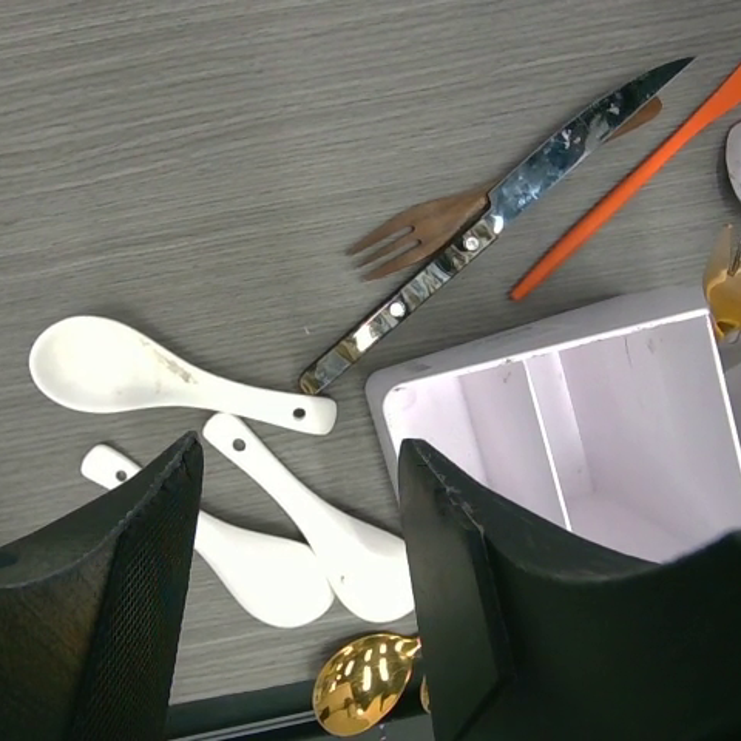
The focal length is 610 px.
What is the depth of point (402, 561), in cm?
28.5
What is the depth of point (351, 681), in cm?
28.2
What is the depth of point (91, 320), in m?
0.266
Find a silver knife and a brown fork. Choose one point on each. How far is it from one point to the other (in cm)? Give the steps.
Silver knife: pixel (553, 161), depth ≈ 27.7 cm
Brown fork: pixel (426, 227), depth ≈ 28.3 cm
Offset across the image ≈ 6.4 cm
Depth offset = 28.3 - 27.7 = 0.6 cm
Straight-line distance = √(offset across the image² + depth offset²) = √(6.4² + 0.6²) = 6.4 cm
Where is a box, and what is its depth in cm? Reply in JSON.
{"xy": [590, 412], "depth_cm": 27.8}
